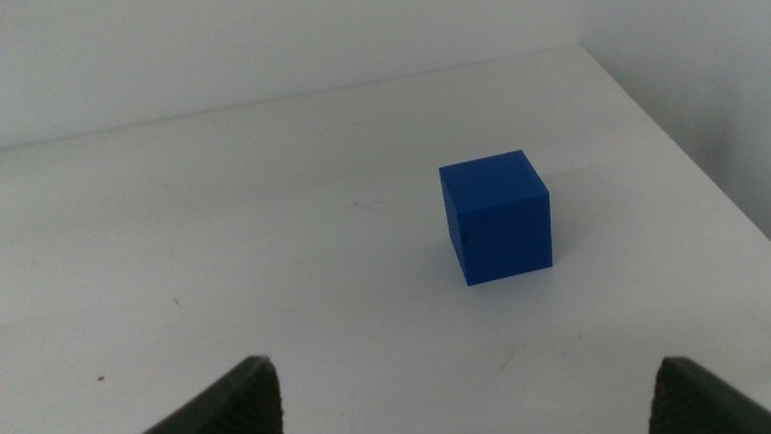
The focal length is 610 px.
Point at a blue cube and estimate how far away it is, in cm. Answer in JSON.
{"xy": [497, 217], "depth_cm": 32.2}
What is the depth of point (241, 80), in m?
0.611
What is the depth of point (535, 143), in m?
0.473
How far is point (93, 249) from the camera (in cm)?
44.4
